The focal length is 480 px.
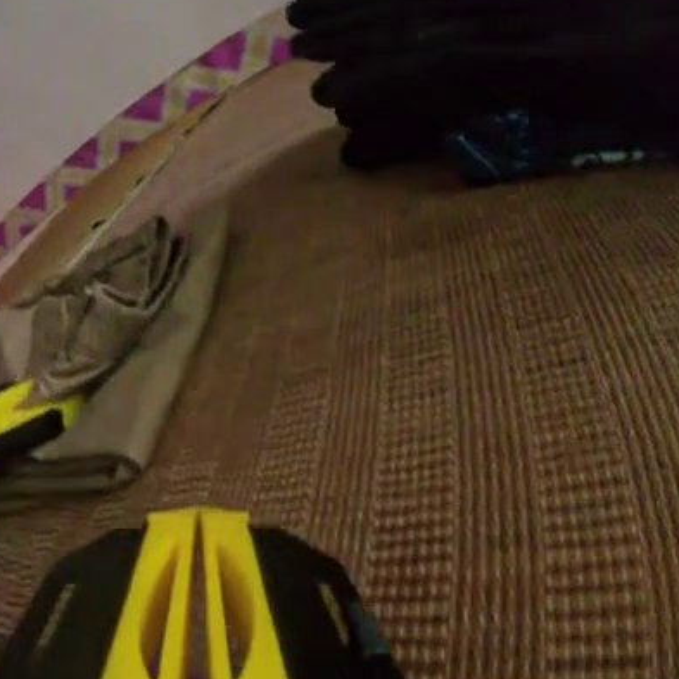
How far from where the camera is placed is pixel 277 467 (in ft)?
0.970

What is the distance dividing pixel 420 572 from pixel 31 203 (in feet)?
8.375

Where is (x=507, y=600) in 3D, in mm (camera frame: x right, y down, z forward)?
(76, 101, 183)

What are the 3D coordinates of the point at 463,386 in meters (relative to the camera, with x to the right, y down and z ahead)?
(0.072, 0.024, 0.285)

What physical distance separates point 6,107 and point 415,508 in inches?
95.82

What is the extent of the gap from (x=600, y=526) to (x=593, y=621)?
4.2 cm

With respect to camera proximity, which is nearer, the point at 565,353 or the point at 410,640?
the point at 410,640

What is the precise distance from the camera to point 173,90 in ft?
5.853

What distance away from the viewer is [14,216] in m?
2.164

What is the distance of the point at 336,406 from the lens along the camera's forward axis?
0.313 meters

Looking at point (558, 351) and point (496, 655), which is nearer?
point (496, 655)

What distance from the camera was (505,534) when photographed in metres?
0.207

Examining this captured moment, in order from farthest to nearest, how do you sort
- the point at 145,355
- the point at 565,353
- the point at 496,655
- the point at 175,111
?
the point at 175,111 → the point at 145,355 → the point at 565,353 → the point at 496,655

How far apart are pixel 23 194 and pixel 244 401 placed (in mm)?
2400

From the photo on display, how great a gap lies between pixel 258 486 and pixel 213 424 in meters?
0.085

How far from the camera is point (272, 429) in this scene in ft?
1.057

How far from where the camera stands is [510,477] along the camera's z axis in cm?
22.8

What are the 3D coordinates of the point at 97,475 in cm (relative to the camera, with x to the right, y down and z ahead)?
(-19.7, 10.4, 35.4)

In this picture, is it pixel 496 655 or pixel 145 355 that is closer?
pixel 496 655

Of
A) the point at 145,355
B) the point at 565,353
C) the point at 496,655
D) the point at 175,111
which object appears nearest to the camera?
the point at 496,655

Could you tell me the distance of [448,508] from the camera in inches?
8.99

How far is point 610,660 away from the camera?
149 millimetres

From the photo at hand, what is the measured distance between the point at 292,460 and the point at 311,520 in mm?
49
